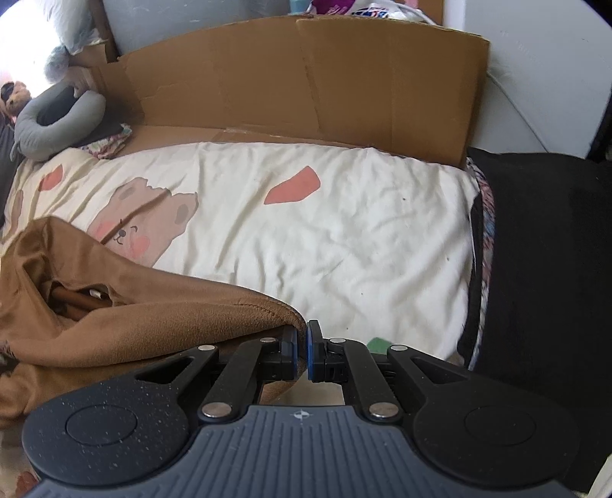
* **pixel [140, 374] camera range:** 6.4cm
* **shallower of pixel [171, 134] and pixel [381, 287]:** pixel [381, 287]
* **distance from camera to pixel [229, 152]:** 44.2cm
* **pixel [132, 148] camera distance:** 57.4cm
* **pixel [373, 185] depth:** 34.7cm
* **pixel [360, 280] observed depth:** 28.1cm
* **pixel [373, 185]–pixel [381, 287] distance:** 14.3cm
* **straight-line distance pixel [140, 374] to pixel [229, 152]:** 44.0cm
